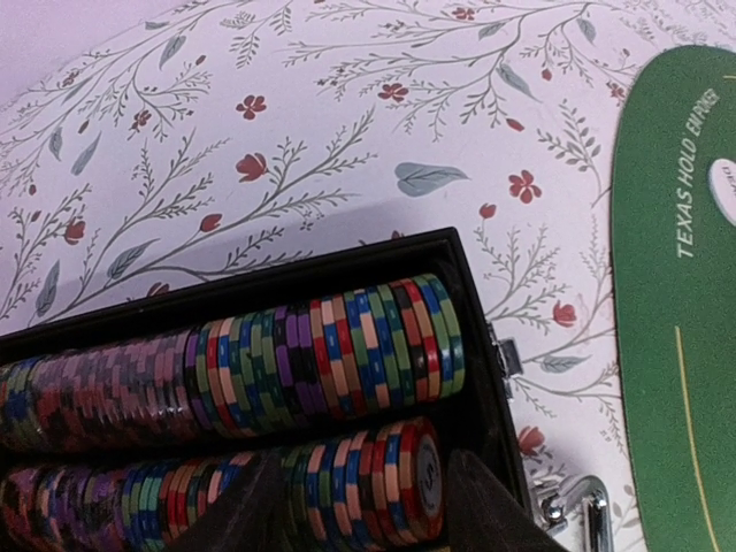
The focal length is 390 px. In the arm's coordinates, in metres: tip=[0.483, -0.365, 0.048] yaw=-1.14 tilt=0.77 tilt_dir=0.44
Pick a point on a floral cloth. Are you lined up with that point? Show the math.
Floral cloth: at (231, 138)
Where the gripper would land if lowered vertically: (366, 468)
Error right in the image ≈ -0.068 m
Error up in the image ≈ 0.140 m
Image right, in the arm's axes = (cos(yaw), sin(yaw)) = (cos(-1.14), sin(-1.14)) = (0.418, -0.909)
Image up, in the arm's axes = (-sin(yaw), cos(yaw)) = (0.909, 0.418)
Move = error right * image right + error up * image up = -0.068 * (0.418, -0.909) + 0.140 * (0.909, 0.418) = (0.099, 0.120) m
New position = tip + move = (0.483, -0.365) + (0.099, 0.120) = (0.582, -0.245) m
Distance to move = sqrt(0.099^2 + 0.120^2) = 0.156 m
Lined up (within 0.02 m)? 0.156 >= 0.02, so no
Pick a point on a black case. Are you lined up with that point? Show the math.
Black case: at (472, 420)
Where the gripper would land if lowered vertically: (366, 468)
Error right in the image ≈ 0.031 m
Error up in the image ≈ 0.012 m
Image right, in the arm's axes = (cos(yaw), sin(yaw)) = (cos(-1.14), sin(-1.14)) = (0.418, -0.909)
Image up, in the arm's axes = (-sin(yaw), cos(yaw)) = (0.909, 0.418)
Move = error right * image right + error up * image up = 0.031 * (0.418, -0.909) + 0.012 * (0.909, 0.418) = (0.024, -0.023) m
New position = tip + move = (0.483, -0.365) + (0.024, -0.023) = (0.507, -0.388) m
Distance to move = sqrt(0.024^2 + (-0.023)^2) = 0.033 m
Lined up (within 0.02 m)? 0.033 >= 0.02, so no
